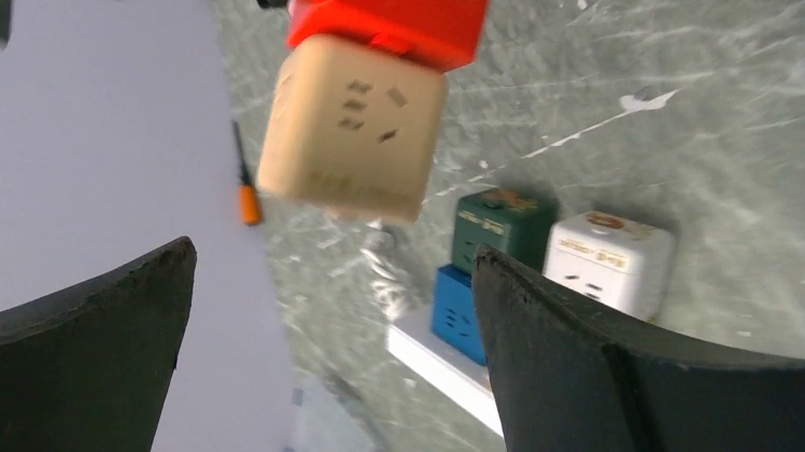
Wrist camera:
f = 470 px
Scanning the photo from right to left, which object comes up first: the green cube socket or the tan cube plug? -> the green cube socket
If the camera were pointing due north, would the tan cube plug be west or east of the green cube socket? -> west
